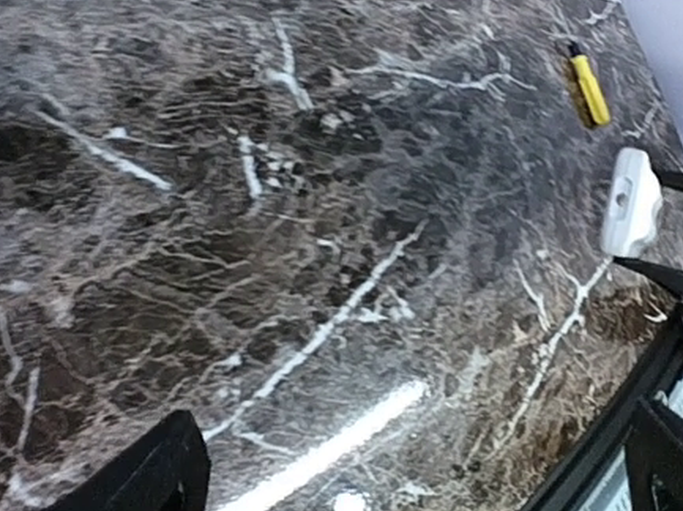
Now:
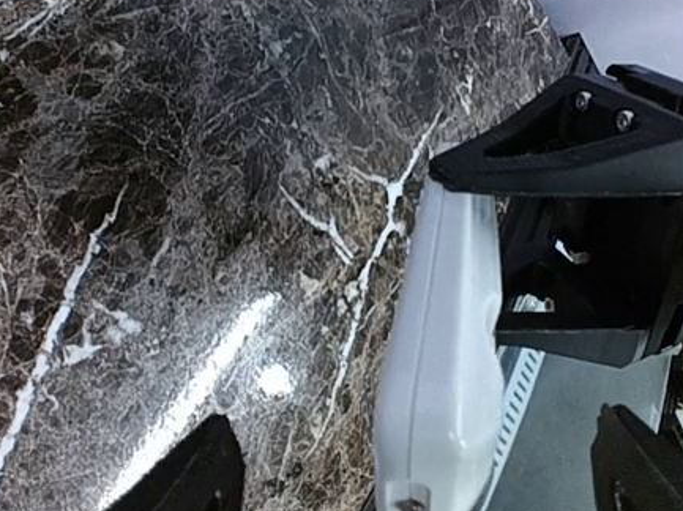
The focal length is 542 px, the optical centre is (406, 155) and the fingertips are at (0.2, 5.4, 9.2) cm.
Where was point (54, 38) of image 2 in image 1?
[397, 110]
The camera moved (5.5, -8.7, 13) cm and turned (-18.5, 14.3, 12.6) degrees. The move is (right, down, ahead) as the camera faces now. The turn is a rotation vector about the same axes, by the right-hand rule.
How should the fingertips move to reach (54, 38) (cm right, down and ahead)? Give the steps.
Same point in image 1: (397, 110)
Lens distortion: too large to triangulate
Depth ~ 23.1 cm
Right of the camera ~ -17.9 cm
Down from the camera ~ -5.9 cm
From the fingertips = (right, down, depth) - fingertips = (-17.9, -5.9, 23.1) - (0.2, 5.4, 9.2) = (-18.1, -11.3, 13.9) cm
Between the fingers? no
